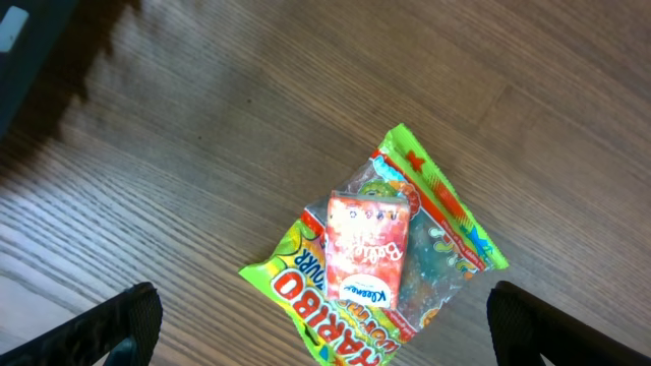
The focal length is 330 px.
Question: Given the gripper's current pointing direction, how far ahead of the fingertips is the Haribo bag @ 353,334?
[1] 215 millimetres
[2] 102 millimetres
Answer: [2]

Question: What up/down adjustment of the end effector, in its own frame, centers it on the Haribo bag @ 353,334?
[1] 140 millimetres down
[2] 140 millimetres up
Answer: [1]

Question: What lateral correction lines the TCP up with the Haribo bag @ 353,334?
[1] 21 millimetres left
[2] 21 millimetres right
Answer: [2]

